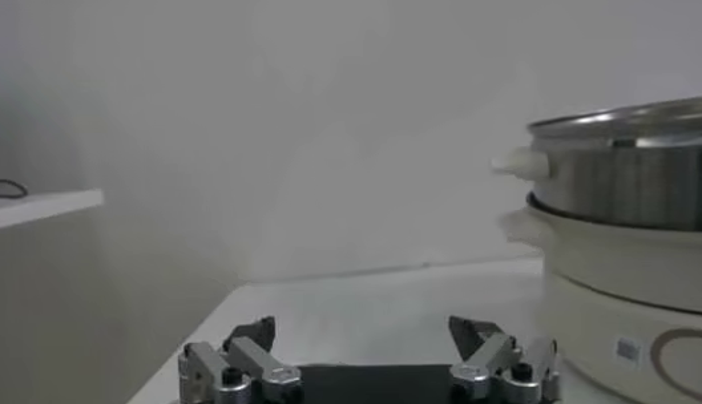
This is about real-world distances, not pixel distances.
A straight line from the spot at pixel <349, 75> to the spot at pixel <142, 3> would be 34.7 cm long.
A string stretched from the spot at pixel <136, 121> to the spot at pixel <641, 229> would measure 71.8 cm.
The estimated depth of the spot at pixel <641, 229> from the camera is 29.3 cm.
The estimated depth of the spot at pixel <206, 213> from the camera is 74.1 cm.
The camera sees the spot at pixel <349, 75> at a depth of 68.1 cm.
